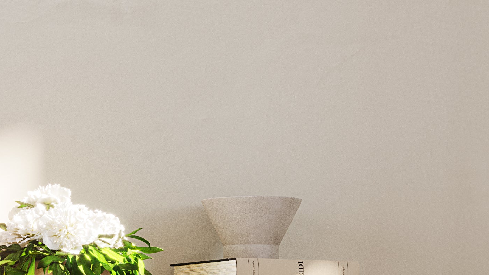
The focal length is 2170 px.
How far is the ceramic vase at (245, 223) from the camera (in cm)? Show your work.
Edges: (201, 202), (300, 202)
Physical size ≈ 14.1 cm
Size in the image = 300 - 201 = 99 px
Depth = focal length * physical size / size in the image = 2170 * 14.1 / 99 = 309.1 cm
